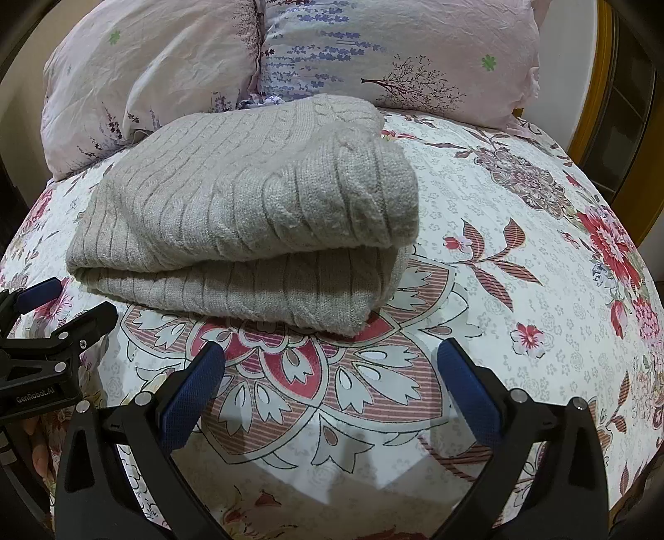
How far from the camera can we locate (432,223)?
0.151 metres

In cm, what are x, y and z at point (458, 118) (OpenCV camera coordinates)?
(17.9, -21.5, 27.9)

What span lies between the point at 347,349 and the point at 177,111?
0.363 meters

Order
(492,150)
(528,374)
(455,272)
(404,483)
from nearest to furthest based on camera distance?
1. (404,483)
2. (528,374)
3. (455,272)
4. (492,150)

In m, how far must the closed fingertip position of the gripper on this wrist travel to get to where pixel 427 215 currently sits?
0.099

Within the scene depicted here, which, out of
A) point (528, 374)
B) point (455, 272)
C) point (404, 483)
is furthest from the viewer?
point (455, 272)

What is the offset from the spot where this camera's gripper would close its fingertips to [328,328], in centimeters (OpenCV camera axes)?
(-0.2, -1.4, -2.7)

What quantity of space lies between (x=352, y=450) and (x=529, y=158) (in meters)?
0.364

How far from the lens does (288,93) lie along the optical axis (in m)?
0.279

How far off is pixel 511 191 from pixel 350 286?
0.622ft

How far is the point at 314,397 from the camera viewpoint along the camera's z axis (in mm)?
97

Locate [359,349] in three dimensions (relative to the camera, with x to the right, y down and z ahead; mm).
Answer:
(12, 34, 109)

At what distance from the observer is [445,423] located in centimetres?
8.6

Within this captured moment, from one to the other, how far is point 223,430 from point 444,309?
4.61 inches

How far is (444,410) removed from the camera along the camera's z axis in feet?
0.294

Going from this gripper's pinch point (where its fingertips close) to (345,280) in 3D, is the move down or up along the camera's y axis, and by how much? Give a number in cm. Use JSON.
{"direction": "up", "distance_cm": 3.3}

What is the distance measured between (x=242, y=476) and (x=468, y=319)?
12.6 cm

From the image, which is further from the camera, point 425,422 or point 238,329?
point 238,329

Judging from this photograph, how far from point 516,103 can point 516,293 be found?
1.114ft

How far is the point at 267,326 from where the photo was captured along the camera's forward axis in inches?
4.57

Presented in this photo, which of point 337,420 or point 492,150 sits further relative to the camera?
point 492,150

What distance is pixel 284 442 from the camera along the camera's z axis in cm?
8.5

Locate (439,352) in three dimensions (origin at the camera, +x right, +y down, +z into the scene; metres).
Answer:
(0.047, 0.035, 0.100)

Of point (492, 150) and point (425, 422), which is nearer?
point (425, 422)

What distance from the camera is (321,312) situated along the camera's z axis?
99mm

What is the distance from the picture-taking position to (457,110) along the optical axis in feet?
0.885

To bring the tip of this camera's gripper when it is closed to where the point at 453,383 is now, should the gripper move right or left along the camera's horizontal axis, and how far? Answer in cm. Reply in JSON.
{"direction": "right", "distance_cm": 4.7}
